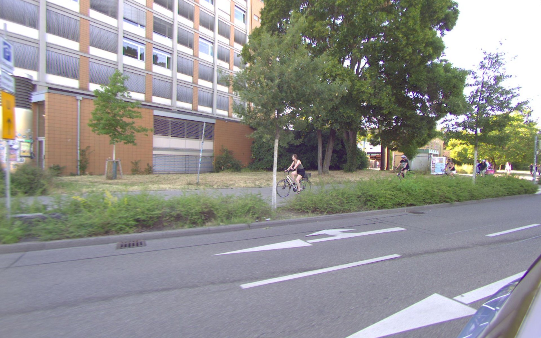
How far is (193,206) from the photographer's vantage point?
6.61 meters

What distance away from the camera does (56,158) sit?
1669 cm

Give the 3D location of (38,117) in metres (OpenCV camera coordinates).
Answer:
(-14.68, -2.96, 17.97)

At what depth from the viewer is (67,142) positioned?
56.0 feet

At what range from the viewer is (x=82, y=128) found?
1764 centimetres

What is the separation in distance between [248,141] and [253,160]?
194 cm

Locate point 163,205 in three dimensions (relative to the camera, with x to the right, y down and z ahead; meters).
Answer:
(-2.48, 0.92, 6.72)

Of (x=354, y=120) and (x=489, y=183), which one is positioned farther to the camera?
(x=354, y=120)

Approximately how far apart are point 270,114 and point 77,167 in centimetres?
1533

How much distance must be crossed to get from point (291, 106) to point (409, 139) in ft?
59.4

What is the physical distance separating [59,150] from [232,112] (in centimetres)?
1408

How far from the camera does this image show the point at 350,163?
25616mm

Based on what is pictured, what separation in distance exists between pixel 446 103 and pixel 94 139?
2213cm

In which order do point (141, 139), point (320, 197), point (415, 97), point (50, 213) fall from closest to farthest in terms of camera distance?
point (50, 213) < point (320, 197) < point (415, 97) < point (141, 139)

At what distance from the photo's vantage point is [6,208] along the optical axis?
5504 millimetres

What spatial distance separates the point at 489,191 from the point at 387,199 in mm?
6367

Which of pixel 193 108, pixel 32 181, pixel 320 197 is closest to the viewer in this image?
pixel 320 197

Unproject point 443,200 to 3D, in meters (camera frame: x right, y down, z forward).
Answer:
(7.05, 1.35, 11.18)

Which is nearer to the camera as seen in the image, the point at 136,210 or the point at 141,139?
the point at 136,210

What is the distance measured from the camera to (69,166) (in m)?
17.2

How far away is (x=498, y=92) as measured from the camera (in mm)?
12819

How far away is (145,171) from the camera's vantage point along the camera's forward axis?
67.8 ft

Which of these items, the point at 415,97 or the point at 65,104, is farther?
the point at 415,97
